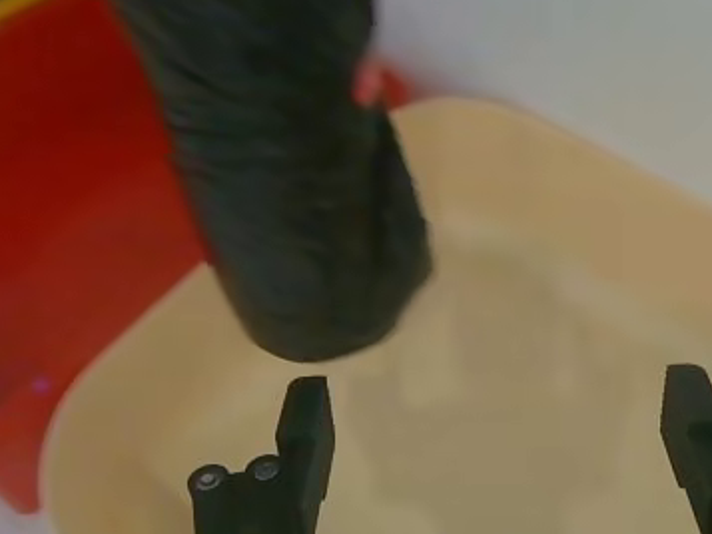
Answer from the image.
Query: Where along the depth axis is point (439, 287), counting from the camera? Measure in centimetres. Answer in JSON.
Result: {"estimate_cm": 37.5}
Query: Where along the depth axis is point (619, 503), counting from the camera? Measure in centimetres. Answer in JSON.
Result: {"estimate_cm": 31.0}
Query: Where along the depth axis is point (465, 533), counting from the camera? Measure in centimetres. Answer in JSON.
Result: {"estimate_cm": 31.5}
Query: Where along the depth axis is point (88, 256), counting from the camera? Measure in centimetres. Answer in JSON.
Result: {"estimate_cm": 39.6}
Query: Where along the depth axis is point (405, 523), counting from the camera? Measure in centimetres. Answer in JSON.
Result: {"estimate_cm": 31.9}
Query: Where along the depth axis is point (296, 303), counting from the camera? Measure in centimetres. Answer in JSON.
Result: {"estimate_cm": 17.3}
